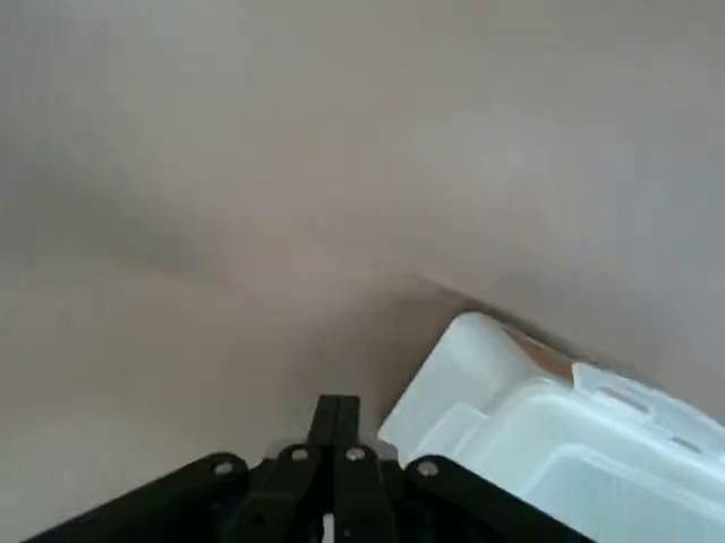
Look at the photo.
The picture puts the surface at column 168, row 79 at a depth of 247 mm.
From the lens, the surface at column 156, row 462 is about 332 mm away.
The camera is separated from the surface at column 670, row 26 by 263 mm.
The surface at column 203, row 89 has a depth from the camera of 250 mm.
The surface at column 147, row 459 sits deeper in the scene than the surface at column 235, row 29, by 89 mm.
